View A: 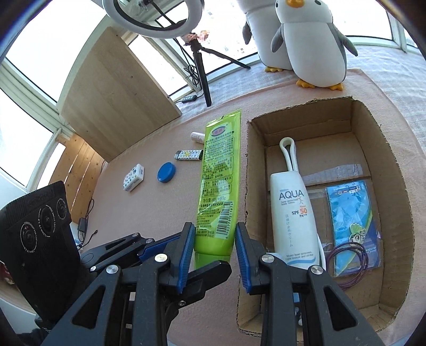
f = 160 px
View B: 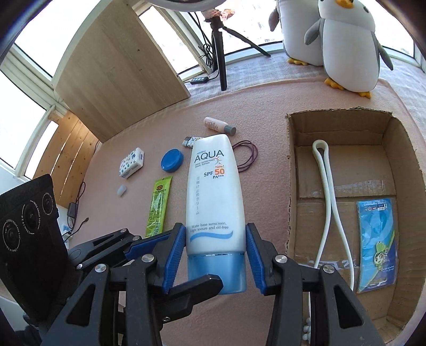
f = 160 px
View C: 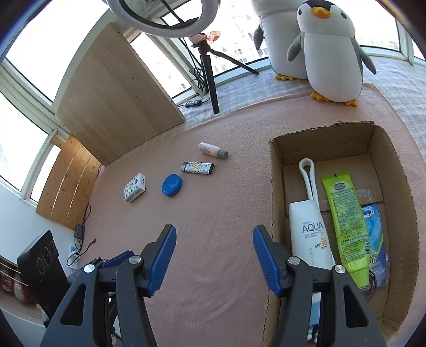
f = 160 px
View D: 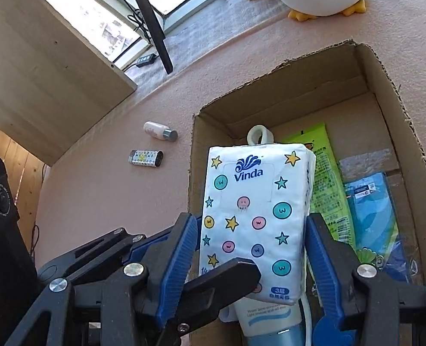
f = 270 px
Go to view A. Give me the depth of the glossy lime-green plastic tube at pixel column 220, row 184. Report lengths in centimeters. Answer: About 13.3 cm
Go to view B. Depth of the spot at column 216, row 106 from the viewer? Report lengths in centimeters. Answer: About 34.2 cm
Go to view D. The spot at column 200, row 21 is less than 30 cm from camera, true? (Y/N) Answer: N
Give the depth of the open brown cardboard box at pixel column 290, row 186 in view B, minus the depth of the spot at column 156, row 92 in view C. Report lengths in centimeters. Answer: -25.7 cm
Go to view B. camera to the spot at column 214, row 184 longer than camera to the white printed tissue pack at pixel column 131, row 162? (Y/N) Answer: N
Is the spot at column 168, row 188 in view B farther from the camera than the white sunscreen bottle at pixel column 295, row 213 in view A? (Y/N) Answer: Y
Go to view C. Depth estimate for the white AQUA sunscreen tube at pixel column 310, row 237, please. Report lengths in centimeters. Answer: About 14.2 cm
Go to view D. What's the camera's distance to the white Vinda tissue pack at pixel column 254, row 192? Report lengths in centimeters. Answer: About 11.9 cm
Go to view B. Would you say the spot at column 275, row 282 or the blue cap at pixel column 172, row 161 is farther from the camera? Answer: The blue cap at pixel column 172, row 161
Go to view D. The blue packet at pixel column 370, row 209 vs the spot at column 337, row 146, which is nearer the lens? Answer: The blue packet at pixel column 370, row 209
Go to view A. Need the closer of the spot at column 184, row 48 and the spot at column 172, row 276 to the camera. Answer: The spot at column 172, row 276
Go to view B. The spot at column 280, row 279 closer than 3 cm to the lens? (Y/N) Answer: N
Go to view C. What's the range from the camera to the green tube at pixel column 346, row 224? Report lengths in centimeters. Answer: About 14.2 cm
